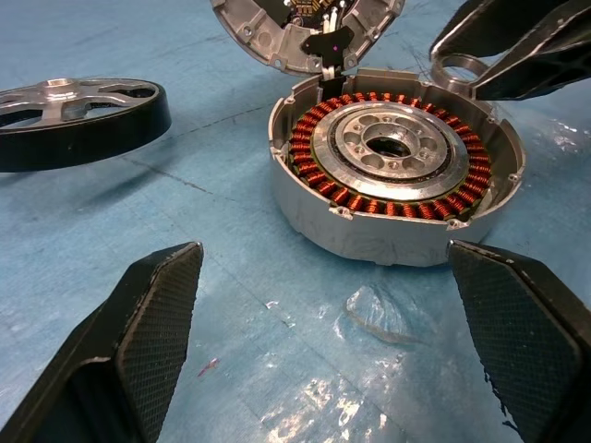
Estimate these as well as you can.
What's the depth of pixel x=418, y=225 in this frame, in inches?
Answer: 4.4 inches
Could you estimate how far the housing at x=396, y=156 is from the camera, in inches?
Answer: 5.9 inches
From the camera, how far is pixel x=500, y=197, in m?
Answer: 0.128 metres
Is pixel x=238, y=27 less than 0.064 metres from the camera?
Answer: no
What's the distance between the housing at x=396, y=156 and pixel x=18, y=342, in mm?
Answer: 152 millimetres
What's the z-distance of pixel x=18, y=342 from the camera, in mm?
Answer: 118 millimetres
